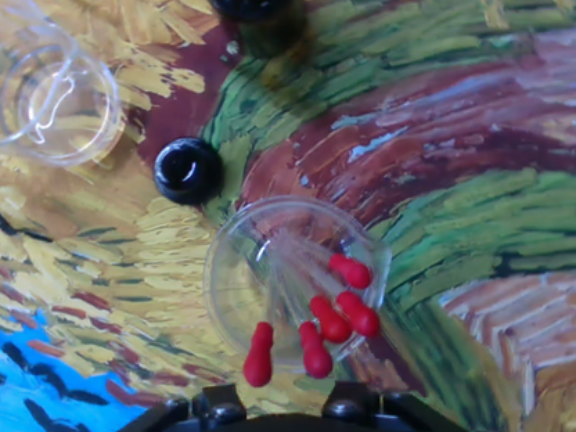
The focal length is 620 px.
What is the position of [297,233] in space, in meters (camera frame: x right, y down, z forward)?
(0.006, 0.011, 0.406)

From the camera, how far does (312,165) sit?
0.41 meters

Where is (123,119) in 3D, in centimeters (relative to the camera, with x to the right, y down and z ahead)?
(-10.9, -6.4, 41.8)

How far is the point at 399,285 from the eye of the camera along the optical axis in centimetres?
40.3

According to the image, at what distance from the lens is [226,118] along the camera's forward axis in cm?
41.2

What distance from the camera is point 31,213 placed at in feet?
1.37

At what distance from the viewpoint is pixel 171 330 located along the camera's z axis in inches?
16.15

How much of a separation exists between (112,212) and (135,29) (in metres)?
0.12

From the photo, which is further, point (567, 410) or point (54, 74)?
point (54, 74)

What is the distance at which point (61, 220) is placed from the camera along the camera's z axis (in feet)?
1.37

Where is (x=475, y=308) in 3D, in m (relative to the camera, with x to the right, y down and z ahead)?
(0.120, 0.059, 0.399)

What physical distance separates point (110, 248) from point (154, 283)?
0.04 meters

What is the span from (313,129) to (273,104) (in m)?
0.03

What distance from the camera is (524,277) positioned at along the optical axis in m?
0.40

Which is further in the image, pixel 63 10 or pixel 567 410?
pixel 63 10

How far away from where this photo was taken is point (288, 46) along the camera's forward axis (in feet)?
1.34

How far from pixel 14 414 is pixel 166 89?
23.6 centimetres

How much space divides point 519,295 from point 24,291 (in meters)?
0.32

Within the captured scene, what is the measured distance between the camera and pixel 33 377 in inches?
16.30

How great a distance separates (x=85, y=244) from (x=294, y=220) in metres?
0.14
